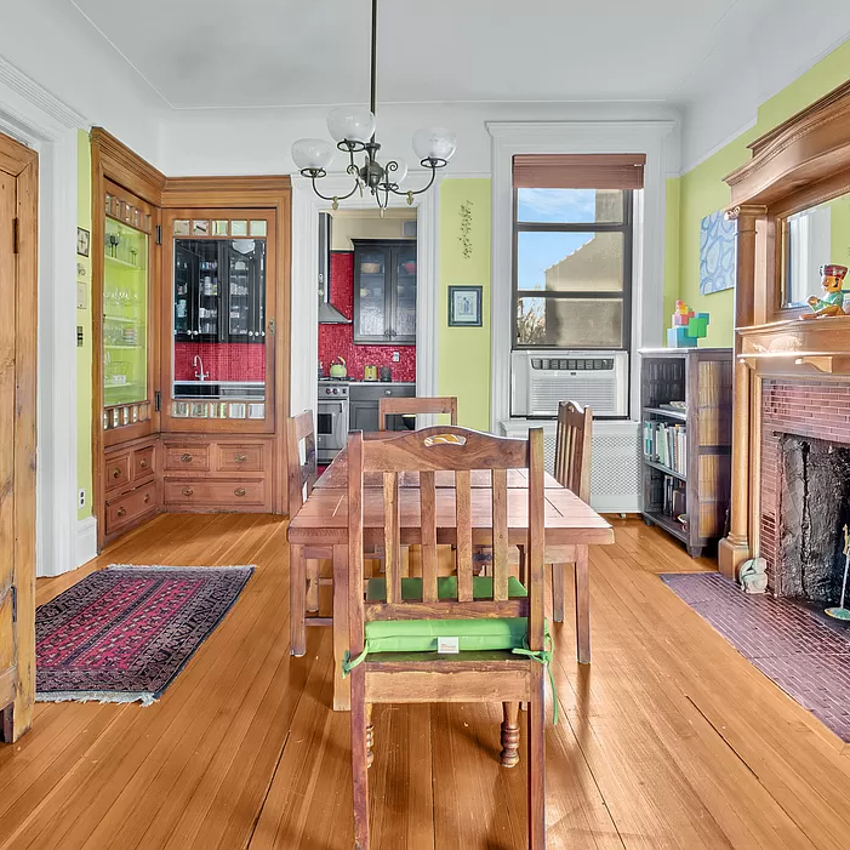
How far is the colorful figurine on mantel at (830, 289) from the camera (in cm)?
270.7
